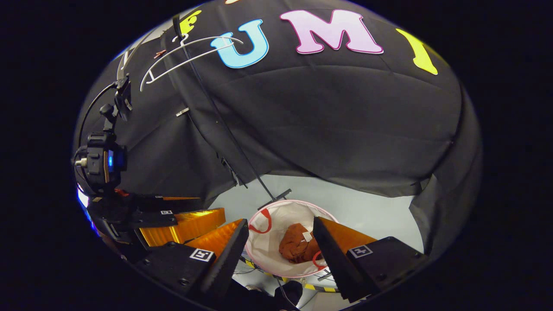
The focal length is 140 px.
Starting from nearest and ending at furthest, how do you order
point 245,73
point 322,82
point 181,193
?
1. point 322,82
2. point 245,73
3. point 181,193

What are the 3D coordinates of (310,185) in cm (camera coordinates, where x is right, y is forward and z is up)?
(25.8, 103.4, -23.2)

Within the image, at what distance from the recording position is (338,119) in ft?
1.814

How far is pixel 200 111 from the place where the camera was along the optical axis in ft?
2.693

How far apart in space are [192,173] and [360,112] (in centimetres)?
125.7

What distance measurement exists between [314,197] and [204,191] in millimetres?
1012

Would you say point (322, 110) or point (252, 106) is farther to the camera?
point (252, 106)

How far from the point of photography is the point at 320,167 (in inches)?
33.99

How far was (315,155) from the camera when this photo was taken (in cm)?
79.6

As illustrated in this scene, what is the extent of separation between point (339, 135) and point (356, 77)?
334mm

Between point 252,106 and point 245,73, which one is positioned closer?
point 245,73

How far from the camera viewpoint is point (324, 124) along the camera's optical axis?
23.96 inches

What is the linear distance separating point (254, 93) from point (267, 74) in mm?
148

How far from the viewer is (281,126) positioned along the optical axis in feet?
2.381

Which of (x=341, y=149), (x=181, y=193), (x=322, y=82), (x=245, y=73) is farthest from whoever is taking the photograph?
(x=181, y=193)

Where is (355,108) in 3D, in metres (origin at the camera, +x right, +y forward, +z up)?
(0.330, 0.474, 0.241)

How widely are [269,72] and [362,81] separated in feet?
1.304

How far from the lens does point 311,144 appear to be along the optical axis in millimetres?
739

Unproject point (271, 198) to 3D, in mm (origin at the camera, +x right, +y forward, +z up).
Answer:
(-50, 1090, -361)

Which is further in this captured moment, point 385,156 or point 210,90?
point 210,90

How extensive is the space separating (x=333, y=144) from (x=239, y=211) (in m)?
0.996

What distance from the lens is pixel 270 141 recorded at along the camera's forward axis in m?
0.861

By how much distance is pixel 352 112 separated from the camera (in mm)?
498
